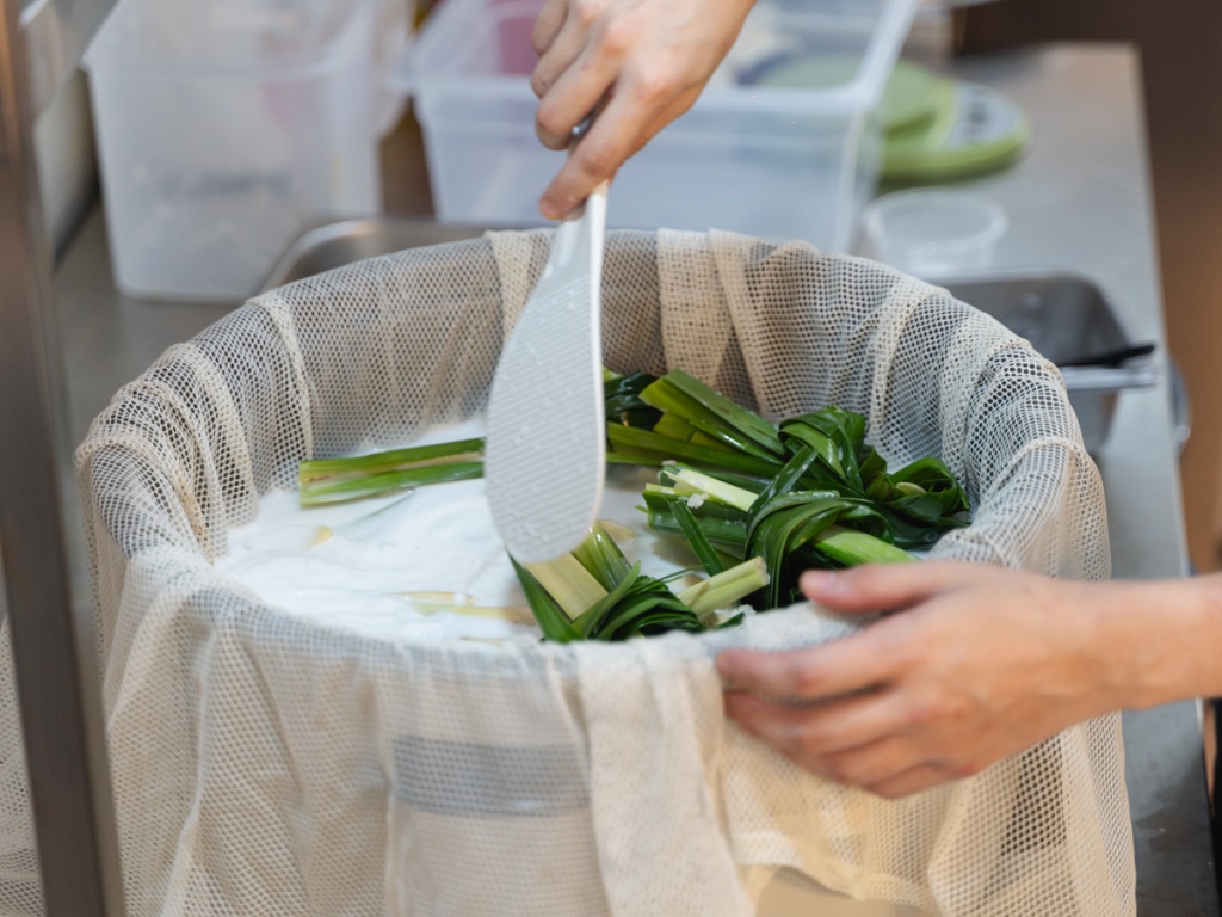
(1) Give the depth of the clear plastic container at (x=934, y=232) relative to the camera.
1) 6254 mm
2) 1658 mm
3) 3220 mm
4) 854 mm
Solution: 2) 1658 mm
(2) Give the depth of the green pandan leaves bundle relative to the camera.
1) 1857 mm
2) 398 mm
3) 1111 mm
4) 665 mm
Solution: 3) 1111 mm
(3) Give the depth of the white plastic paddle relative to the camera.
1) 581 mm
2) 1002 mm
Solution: 2) 1002 mm
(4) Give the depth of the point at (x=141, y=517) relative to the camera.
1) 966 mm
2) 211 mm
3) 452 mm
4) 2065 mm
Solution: 1) 966 mm
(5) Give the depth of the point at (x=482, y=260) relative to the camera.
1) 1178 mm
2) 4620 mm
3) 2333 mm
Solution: 1) 1178 mm
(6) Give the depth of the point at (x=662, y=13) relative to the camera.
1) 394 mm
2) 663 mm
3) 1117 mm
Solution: 3) 1117 mm
